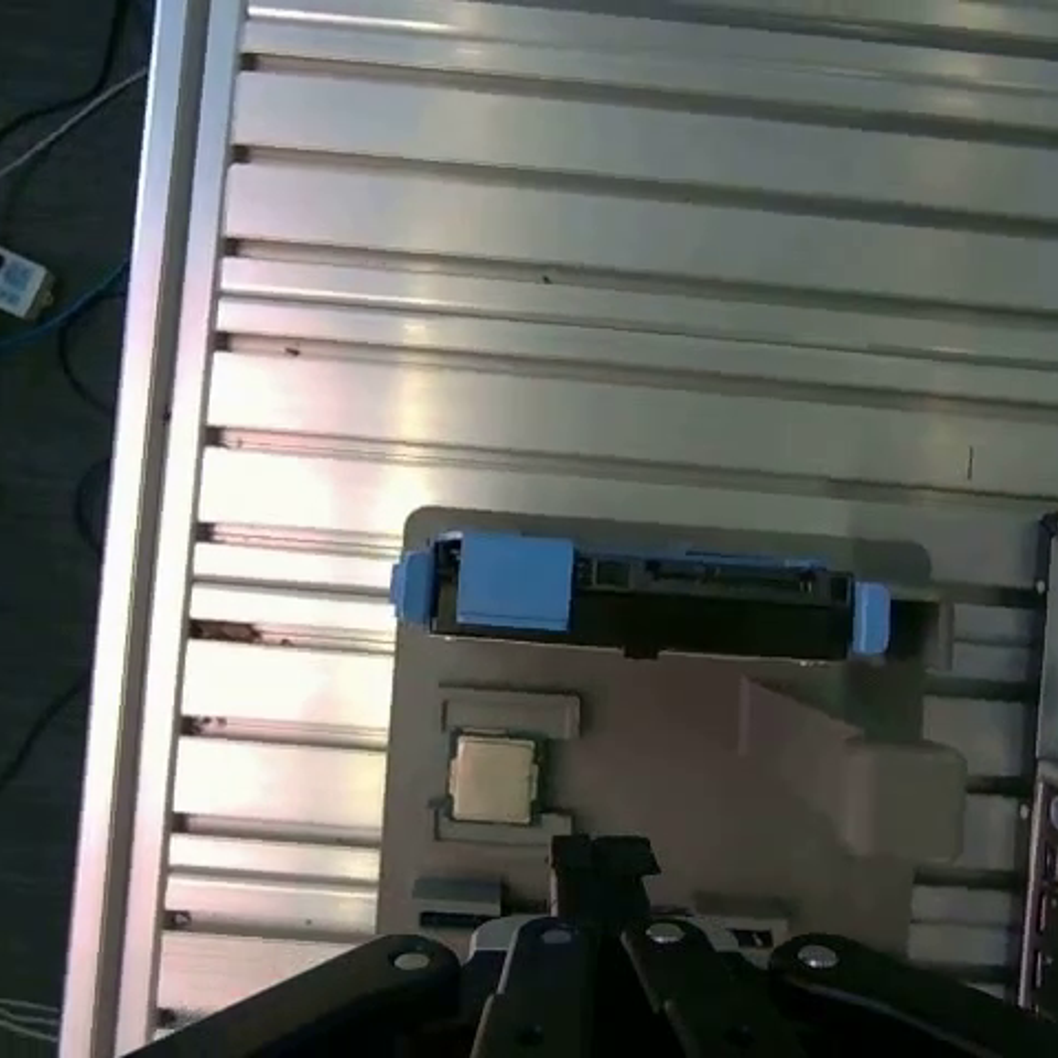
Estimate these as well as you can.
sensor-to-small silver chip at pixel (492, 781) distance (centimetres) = 34.1
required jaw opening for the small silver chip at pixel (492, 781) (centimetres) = 3.4
